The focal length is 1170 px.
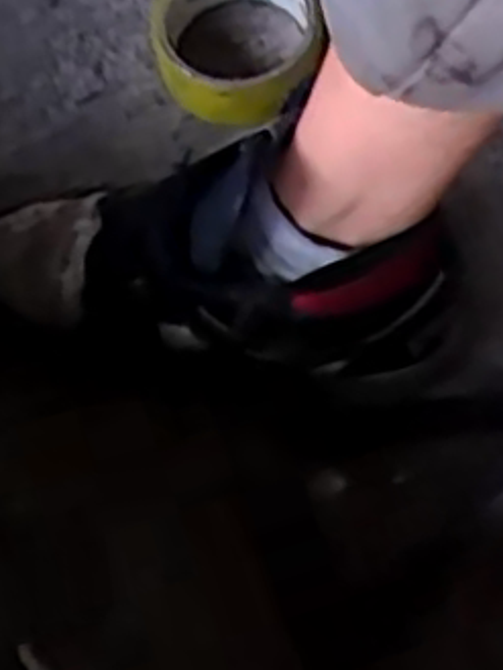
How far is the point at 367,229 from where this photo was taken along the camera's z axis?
0.51 meters

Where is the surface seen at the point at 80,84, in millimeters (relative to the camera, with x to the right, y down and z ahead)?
(-102, -148, 690)

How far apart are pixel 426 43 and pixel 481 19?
0.070 ft

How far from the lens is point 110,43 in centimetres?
69.7

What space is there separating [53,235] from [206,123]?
12.7cm

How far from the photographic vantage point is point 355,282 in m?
0.50

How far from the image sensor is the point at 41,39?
696 millimetres

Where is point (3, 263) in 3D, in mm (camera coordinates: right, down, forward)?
(-122, -36, 589)

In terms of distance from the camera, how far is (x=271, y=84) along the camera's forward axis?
64.6 cm

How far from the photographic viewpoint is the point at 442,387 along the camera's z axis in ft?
2.02

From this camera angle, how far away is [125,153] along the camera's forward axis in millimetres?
675

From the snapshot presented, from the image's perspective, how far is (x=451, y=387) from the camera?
616 millimetres

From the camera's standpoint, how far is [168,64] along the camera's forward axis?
651mm

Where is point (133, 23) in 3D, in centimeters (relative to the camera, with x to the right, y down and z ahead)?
(-7.3, -19.0, 70.6)
